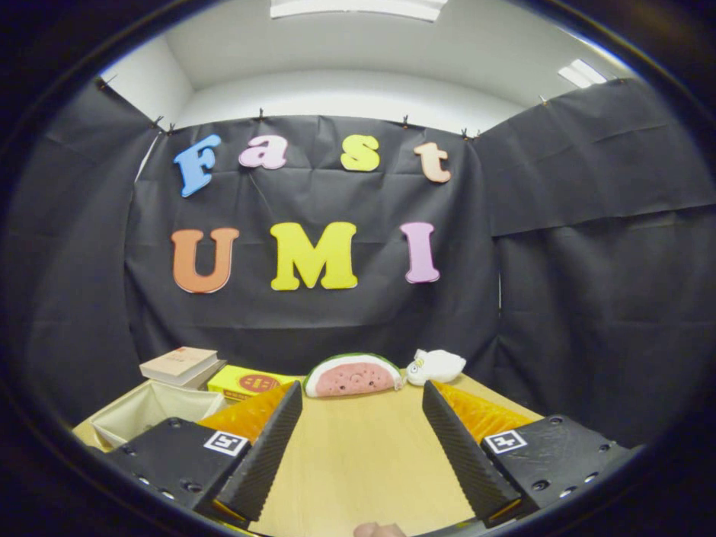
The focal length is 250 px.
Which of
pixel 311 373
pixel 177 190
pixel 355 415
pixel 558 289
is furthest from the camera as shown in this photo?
pixel 177 190

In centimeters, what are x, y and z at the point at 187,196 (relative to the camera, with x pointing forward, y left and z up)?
(97.4, 87.2, 42.2)

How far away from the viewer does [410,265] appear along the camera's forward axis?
3.485 feet

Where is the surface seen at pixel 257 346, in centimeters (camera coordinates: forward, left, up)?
(91.5, 42.4, -37.0)

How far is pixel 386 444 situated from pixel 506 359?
2.990ft

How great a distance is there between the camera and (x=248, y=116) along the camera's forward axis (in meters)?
1.070

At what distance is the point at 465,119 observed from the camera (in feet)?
4.097

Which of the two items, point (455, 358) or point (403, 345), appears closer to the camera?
point (455, 358)

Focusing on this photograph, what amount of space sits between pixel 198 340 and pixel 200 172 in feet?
3.139

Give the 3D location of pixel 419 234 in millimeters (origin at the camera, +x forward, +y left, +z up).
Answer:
(1085, -277, 176)

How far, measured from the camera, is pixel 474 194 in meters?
1.149

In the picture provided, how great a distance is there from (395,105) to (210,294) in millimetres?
1597

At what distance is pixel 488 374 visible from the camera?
104.5 cm

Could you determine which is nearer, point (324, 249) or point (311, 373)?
point (311, 373)

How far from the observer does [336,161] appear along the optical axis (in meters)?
1.096

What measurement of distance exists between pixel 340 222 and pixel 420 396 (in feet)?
2.765

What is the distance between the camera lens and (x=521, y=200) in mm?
944

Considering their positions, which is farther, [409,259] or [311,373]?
[409,259]

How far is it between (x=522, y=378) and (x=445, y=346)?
1.501 ft

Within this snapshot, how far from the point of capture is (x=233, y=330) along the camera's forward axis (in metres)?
0.909

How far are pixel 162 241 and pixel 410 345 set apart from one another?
52.26 inches

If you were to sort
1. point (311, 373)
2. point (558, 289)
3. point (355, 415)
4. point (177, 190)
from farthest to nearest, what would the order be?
point (177, 190)
point (558, 289)
point (311, 373)
point (355, 415)

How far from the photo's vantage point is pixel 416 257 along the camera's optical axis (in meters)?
1.069
